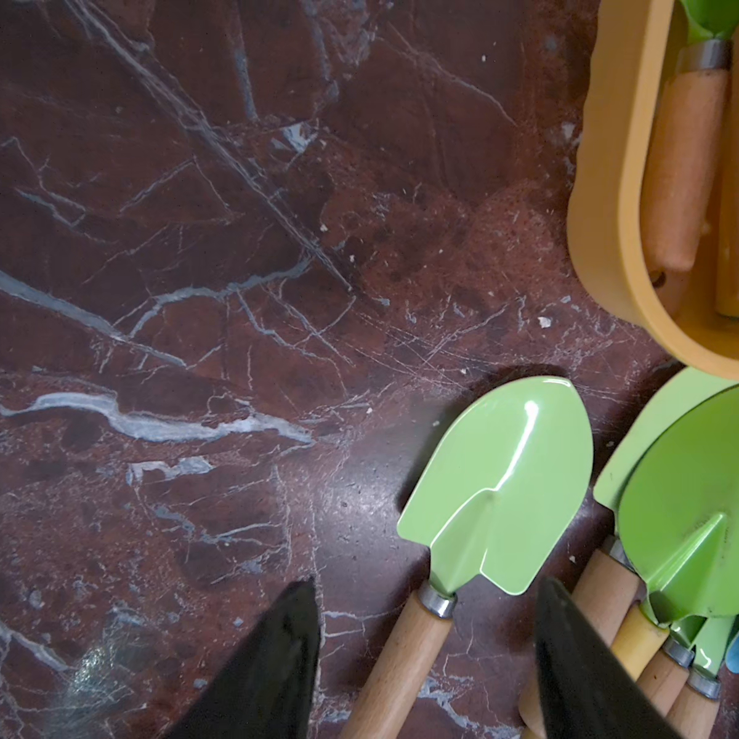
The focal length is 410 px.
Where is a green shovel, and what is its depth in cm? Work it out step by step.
Position in the image: (497, 496)
Endpoints: (398, 524), (512, 594)
Apparent span = √((512 - 398)² + (594 - 524)²) = 134 px
True span ≈ 6.6 cm
Distance from the camera = focal length · true span / apparent span = 410 · 6.6 / 134 = 20.2 cm
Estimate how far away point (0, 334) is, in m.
0.166
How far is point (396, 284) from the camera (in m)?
0.176
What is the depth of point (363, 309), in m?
0.177
